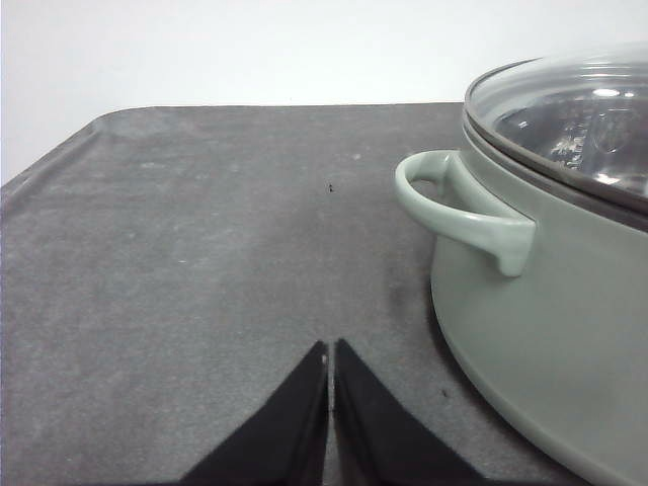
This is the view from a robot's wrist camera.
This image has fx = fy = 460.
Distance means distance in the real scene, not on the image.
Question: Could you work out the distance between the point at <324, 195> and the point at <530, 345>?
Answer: approximately 30.4 cm

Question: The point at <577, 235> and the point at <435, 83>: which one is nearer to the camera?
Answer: the point at <577, 235>

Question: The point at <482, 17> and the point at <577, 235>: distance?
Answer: approximately 60.8 cm

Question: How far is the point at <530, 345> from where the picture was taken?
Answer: approximately 18.8 cm

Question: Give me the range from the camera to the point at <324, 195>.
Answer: approximately 46.4 cm

